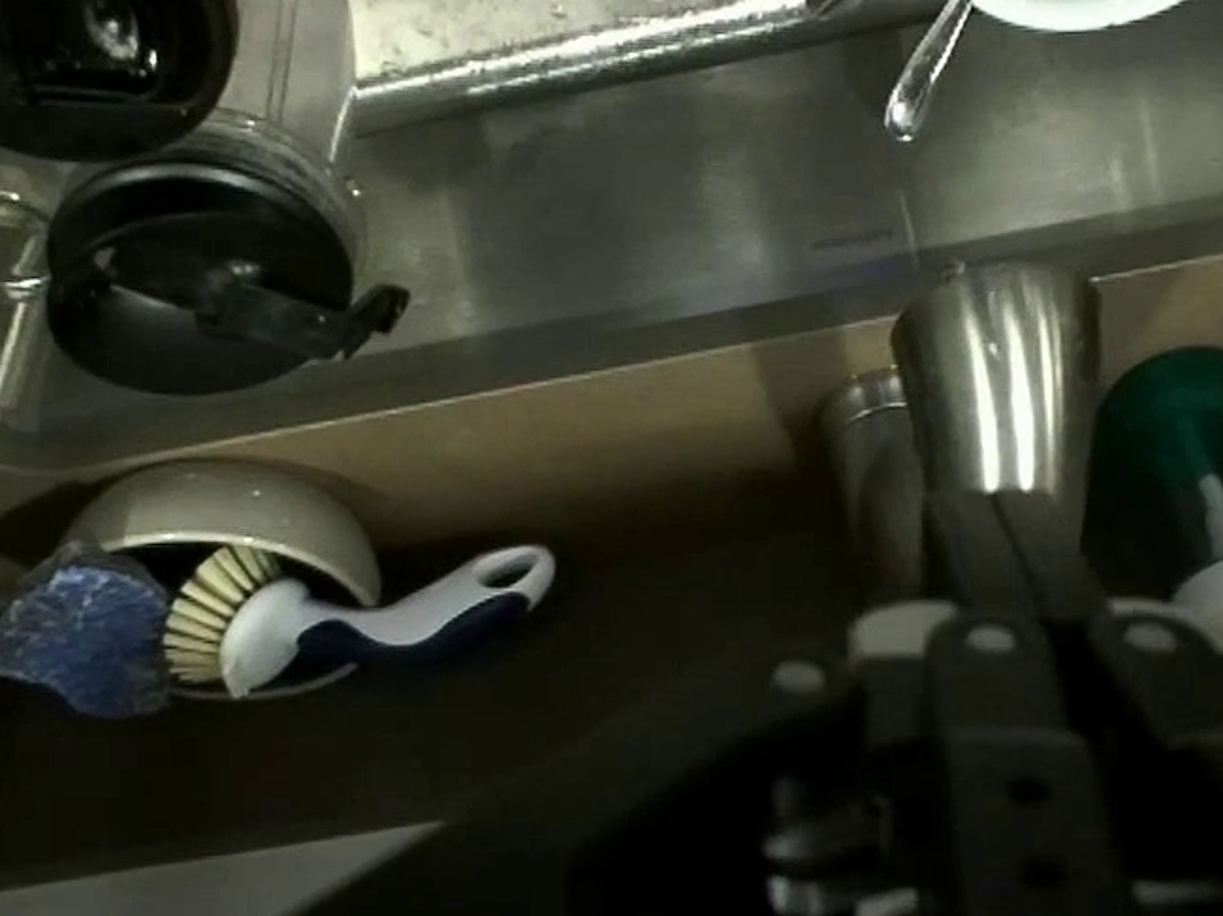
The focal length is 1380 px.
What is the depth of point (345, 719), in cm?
62.2
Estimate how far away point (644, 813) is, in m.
0.102
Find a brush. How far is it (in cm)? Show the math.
Pixel: (253, 632)
Edge pixels: (166, 620), (514, 620)
Apparent size = 514 - 166 = 348 px
Physical size ≈ 13.6 cm
Depth = focal length × physical size / apparent size = 1380 × 13.6 / 348 = 53.9 cm
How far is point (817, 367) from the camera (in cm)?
54.5
